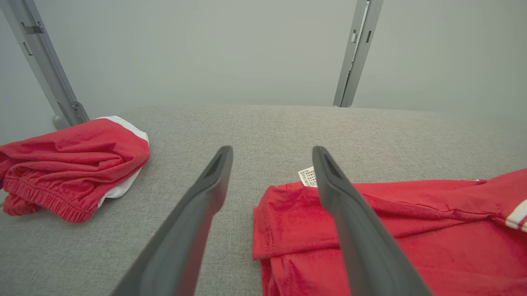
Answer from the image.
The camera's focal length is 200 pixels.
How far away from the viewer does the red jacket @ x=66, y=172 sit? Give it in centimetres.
19.0 cm

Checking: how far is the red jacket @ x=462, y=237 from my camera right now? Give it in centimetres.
18.9 cm

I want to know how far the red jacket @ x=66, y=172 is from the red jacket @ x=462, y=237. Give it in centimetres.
39.6 cm

